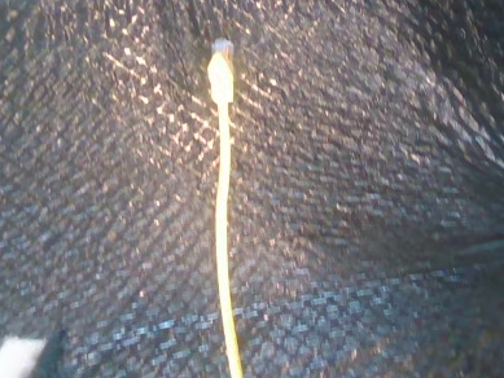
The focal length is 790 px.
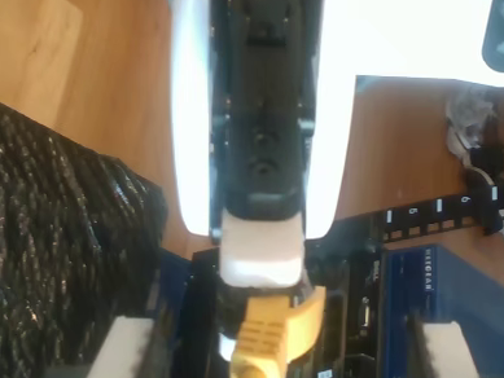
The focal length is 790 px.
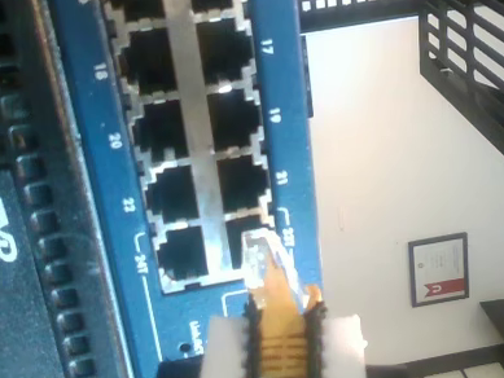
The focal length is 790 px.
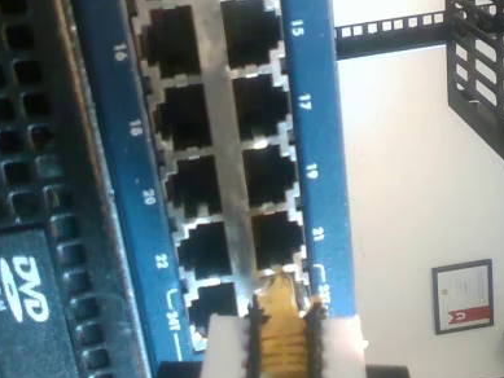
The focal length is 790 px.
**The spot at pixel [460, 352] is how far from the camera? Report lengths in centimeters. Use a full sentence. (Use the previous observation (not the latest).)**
The photo places the spot at pixel [460, 352] at a depth of 457.9 cm.

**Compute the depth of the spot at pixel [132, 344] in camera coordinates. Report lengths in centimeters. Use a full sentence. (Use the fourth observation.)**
The distance from the camera to the spot at pixel [132, 344] comes out to 15.0 cm.

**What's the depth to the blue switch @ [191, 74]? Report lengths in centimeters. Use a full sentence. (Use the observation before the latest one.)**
The z-distance from the camera to the blue switch @ [191, 74] is 14.8 cm.

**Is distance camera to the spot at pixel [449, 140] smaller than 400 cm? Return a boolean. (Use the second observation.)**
True

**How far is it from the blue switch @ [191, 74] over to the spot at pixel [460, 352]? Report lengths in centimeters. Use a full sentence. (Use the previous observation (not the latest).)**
Measured point to point, the blue switch @ [191, 74] and the spot at pixel [460, 352] are 469.9 cm apart.

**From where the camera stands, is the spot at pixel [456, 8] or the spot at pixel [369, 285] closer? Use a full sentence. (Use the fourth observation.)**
The spot at pixel [456, 8] and the spot at pixel [369, 285] differ in depth, and the closer of them is the spot at pixel [456, 8].

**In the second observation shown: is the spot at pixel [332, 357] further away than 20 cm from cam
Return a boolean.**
True

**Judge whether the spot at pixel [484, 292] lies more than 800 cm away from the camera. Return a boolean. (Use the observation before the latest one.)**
False

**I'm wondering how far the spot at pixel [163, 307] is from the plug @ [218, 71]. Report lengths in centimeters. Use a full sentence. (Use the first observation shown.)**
Taking depth into account, the plug @ [218, 71] and the spot at pixel [163, 307] are 13.8 cm apart.

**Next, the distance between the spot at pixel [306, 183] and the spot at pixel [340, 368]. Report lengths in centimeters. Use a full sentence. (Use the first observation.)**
The distance separating the spot at pixel [306, 183] and the spot at pixel [340, 368] is roughly 10.4 cm.

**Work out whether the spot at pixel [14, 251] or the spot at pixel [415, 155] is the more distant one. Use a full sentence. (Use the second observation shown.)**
Between the spot at pixel [415, 155] and the spot at pixel [14, 251], the one that lies farther from the camera is the spot at pixel [415, 155].

